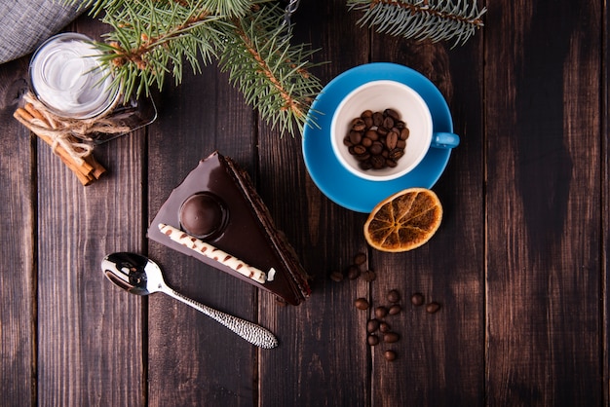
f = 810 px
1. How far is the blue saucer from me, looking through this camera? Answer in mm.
598
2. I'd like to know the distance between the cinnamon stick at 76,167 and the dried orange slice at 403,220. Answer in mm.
247
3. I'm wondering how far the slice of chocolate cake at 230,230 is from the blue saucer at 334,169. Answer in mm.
89
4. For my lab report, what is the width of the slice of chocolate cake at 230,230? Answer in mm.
61
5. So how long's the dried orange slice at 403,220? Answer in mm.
61
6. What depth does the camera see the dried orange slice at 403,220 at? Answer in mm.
593
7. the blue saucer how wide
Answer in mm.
111
